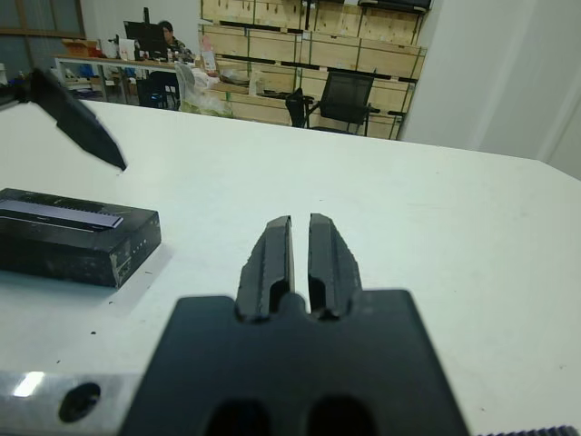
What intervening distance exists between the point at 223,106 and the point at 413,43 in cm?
192.4

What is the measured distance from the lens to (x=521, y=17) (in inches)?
77.00

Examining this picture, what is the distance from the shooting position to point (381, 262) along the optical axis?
21.3 centimetres

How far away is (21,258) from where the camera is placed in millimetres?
153

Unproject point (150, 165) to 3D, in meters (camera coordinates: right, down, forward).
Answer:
(-0.187, -0.084, 0.335)

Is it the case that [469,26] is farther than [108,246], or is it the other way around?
[469,26]

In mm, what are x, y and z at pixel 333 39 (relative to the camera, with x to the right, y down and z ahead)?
(307, -1767, 2449)

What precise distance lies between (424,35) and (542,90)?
1.076 meters

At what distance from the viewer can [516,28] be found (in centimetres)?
199.3

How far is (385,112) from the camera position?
8.559 feet

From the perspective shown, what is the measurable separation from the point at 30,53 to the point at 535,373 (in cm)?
531.8

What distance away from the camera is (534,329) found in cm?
16.9

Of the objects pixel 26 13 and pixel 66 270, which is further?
pixel 26 13

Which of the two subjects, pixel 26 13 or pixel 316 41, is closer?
pixel 316 41

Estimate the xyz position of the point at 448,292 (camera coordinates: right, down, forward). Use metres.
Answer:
(0.104, 0.042, 0.190)

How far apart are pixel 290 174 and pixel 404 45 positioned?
2.709 meters

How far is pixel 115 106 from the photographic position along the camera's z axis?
622mm

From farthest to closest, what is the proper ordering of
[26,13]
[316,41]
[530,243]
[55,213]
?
[26,13] > [316,41] > [530,243] > [55,213]

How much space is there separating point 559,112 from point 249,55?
109.62 inches

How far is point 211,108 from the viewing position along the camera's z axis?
238.4cm

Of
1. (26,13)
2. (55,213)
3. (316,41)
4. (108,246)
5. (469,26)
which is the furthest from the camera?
(26,13)

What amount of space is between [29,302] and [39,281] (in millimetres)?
17

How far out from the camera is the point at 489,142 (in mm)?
2372
